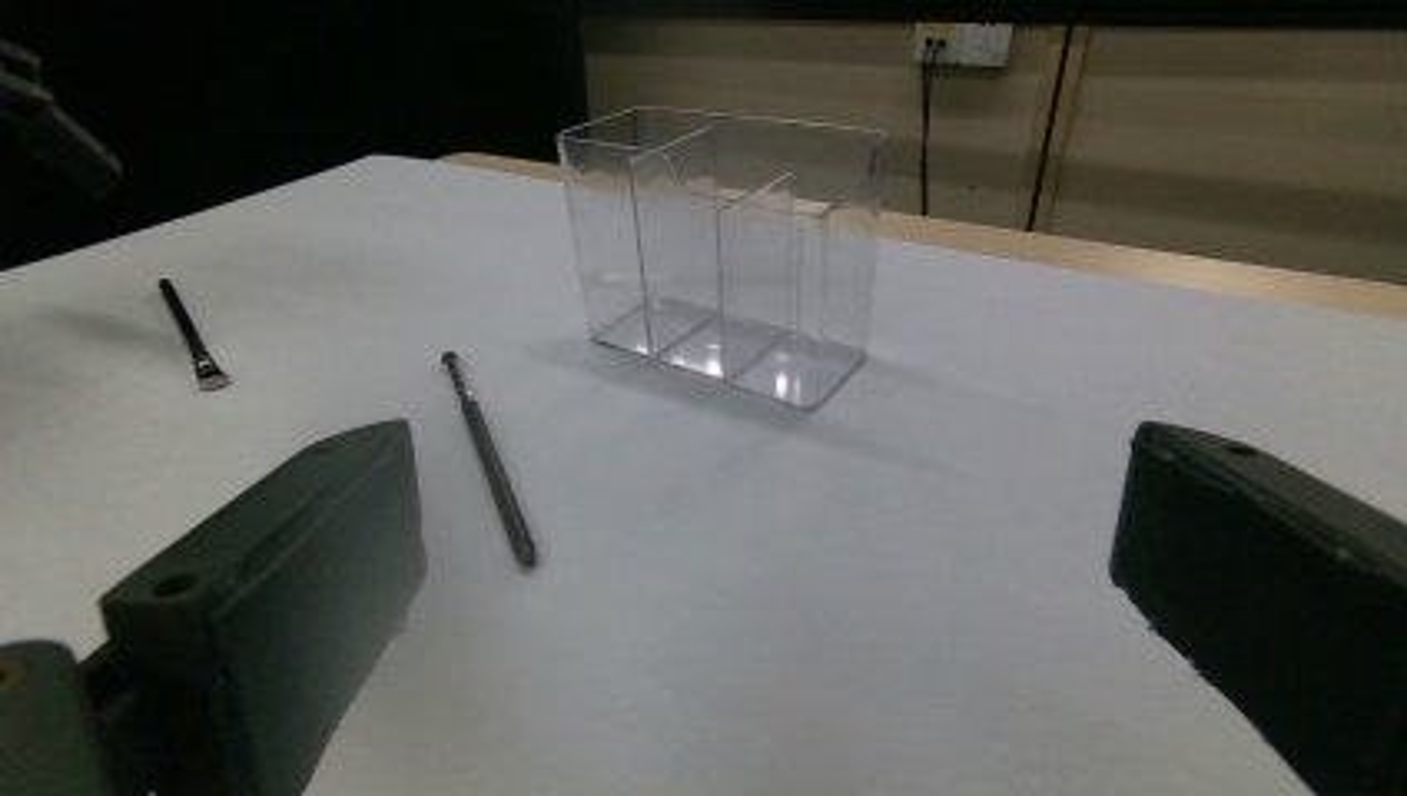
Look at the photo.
How about the organizer, does it exceed 10 in across?
Answer: No.
distance from camera to the organizer?
Answer: 10.6 in.
